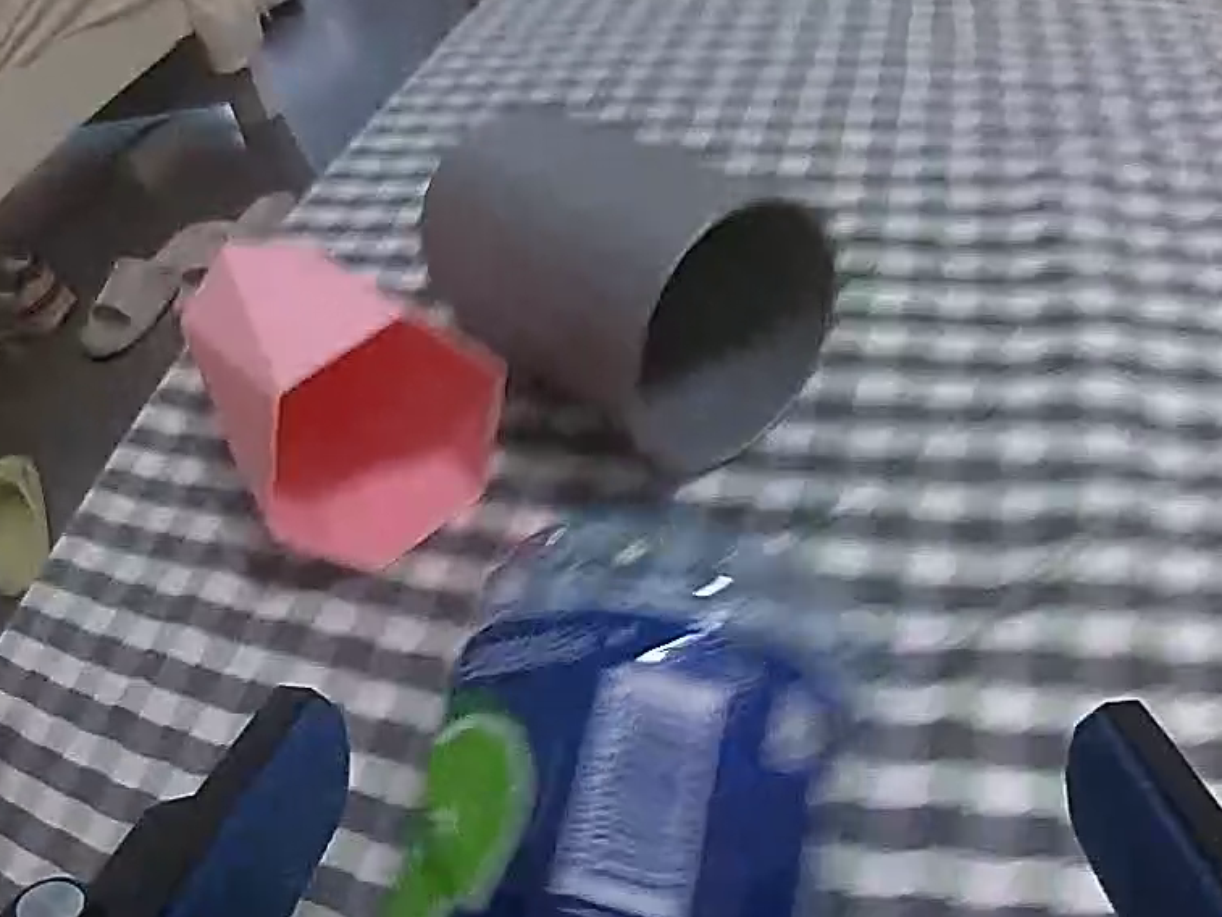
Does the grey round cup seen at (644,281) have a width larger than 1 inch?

Yep

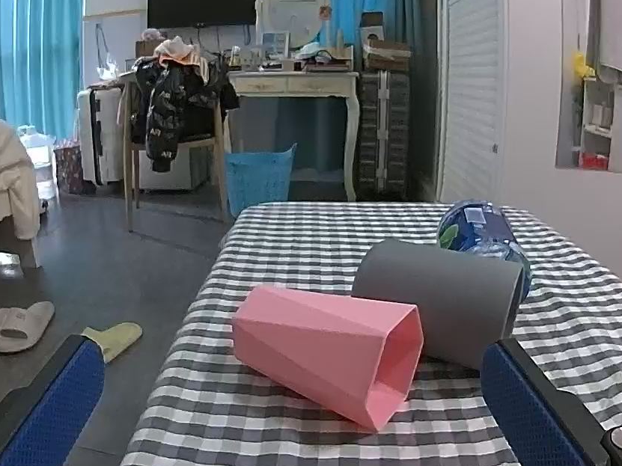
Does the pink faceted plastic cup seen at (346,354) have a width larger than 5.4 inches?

Nope

